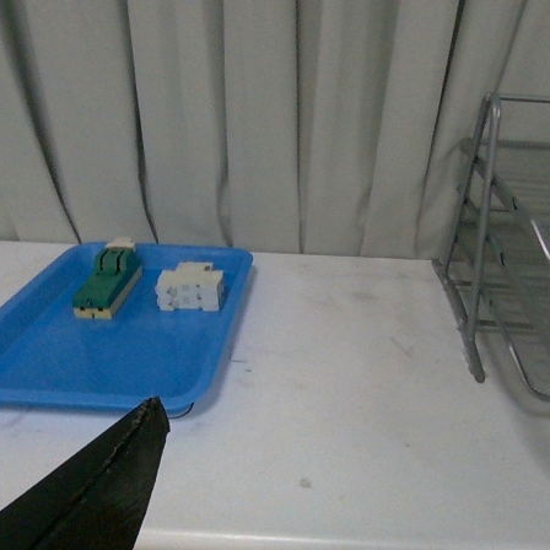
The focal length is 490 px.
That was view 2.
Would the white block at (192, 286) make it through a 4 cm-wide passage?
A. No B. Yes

A

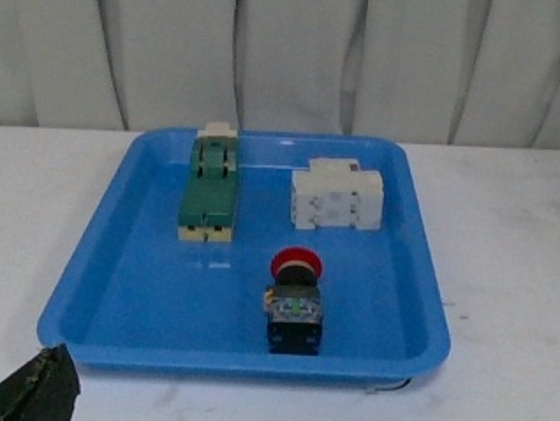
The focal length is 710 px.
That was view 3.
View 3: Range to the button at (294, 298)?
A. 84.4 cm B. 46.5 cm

B

